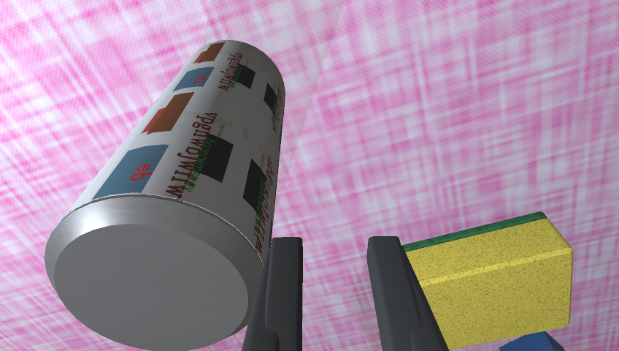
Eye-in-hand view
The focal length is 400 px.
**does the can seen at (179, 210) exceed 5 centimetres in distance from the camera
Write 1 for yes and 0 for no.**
1

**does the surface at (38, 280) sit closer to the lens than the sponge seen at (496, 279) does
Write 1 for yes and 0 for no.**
0

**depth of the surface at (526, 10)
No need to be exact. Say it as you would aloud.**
Nineteen centimetres.

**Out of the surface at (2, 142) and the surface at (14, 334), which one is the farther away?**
The surface at (14, 334).

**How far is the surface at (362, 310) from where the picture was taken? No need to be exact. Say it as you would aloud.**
Thirty-one centimetres.

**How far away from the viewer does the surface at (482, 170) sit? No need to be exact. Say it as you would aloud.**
Twenty-four centimetres.

